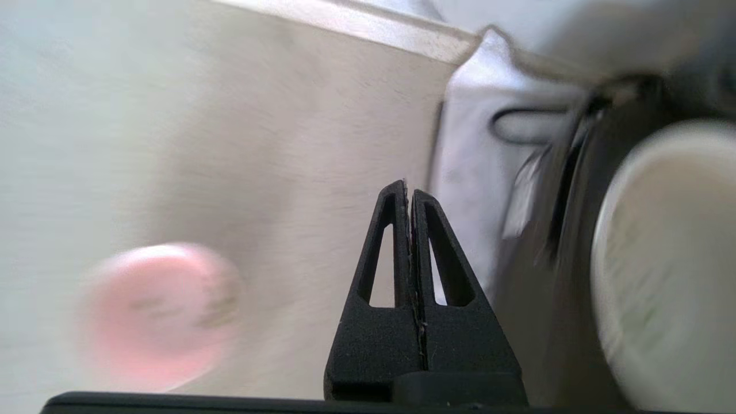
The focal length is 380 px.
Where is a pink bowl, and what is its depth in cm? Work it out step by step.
Location: (158, 313)
Opposite edges: (84, 314), (232, 319)
Span in the image = √((232 − 84)² + (319 − 314)²) = 148 px
Actual span ≈ 13.2 cm
Depth = focal length × actual span / span in the image = 380 × 13.2 / 148 = 33.9 cm
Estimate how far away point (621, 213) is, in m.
0.269
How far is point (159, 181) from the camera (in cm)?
37.5
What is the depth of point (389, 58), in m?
0.448
